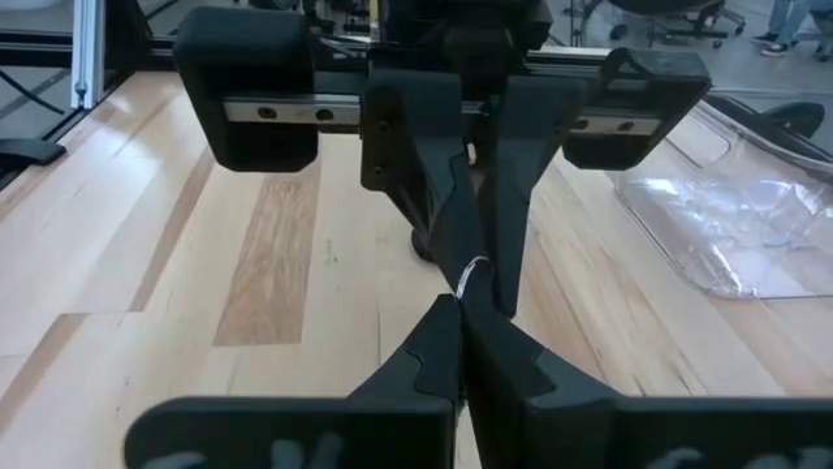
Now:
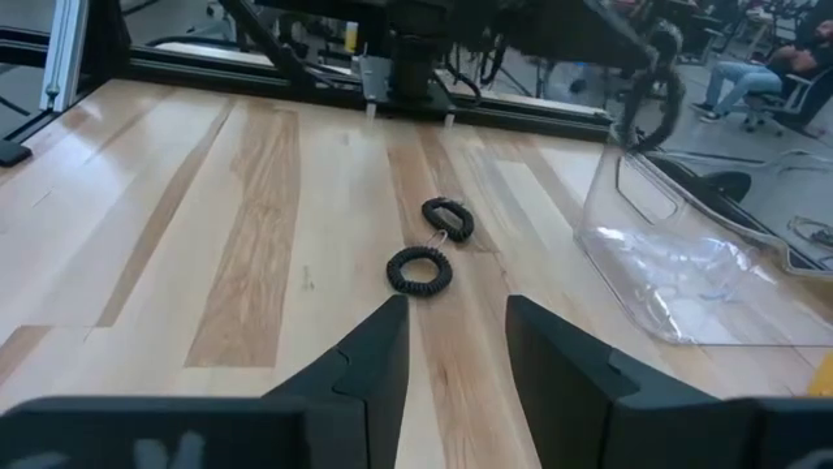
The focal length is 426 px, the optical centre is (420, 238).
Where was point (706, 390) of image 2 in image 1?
[771, 348]
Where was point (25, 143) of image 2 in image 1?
[60, 142]
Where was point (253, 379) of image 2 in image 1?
[279, 355]
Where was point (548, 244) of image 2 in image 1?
[586, 200]
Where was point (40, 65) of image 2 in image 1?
[65, 65]
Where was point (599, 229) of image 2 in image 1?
[642, 181]
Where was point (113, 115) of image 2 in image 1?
[139, 106]
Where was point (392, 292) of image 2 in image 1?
[417, 262]
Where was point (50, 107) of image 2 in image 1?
[80, 105]
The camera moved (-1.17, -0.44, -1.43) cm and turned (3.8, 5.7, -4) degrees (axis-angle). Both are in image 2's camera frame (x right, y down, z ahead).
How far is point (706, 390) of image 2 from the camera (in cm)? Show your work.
In image 1: (771, 348)
Lens distortion: small
With the camera's turn undone = (771, 348) rotated by (-3.8, -5.7, 4) degrees = (702, 391)
Disparity in x = 702 − 706 = -4 px, too small to triangulate
Depth by eye ≈ 28.0 cm
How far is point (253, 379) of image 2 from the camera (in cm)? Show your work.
In image 1: (279, 355)
Lens distortion: small
With the camera's turn undone = (279, 355) rotated by (-3.8, -5.7, 4) degrees = (217, 379)
Disparity in x = 217 − 253 = -36 px
Pixels from centre = 217 − 420 = -203 px
Depth = (focal length × move right − pixels from centre × move ahead) ÷ disparity = (426 × (-1.17) − (-203) × (-1.43)) ÷ (-36) = (-498.42 − 290.29) ÷ (-36) = -788.71 ÷ (-36) = 21.9 cm
